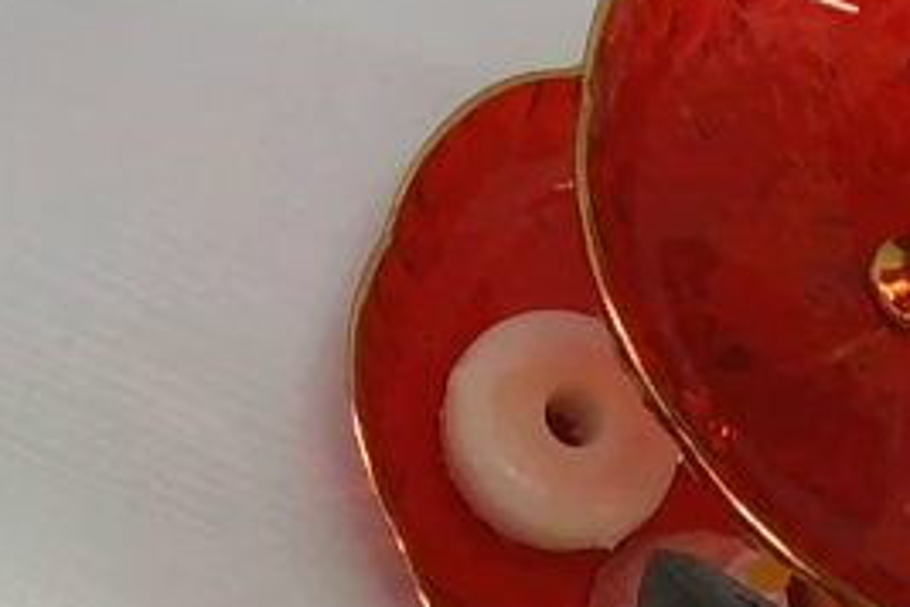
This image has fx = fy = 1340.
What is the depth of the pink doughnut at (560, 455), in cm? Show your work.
Actual span ~ 6.8 cm
Opposite edges: (488, 333), (613, 544)
Span in the image = sqrt((613 - 488)**2 + (544 - 333)**2) = 245 px
Depth = focal length * actual span / span in the image = 1340 * 6.8 / 245 = 37.2 cm
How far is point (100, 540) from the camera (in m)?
0.361
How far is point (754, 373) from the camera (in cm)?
27.9
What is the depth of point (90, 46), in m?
0.415
